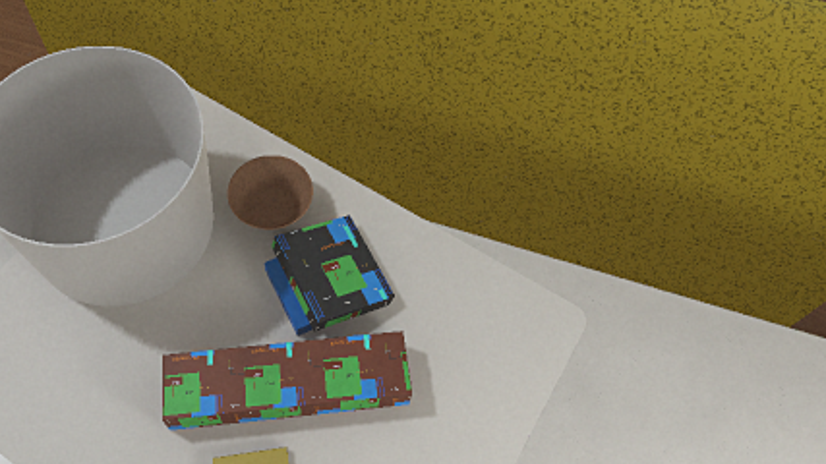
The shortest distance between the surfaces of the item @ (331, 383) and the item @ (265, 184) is 127 mm.
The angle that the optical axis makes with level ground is 63°.
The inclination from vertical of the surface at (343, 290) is 73°.
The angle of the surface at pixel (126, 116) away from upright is 4°.
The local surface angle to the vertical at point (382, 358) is 90°.
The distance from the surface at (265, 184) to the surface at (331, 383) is 256 mm.
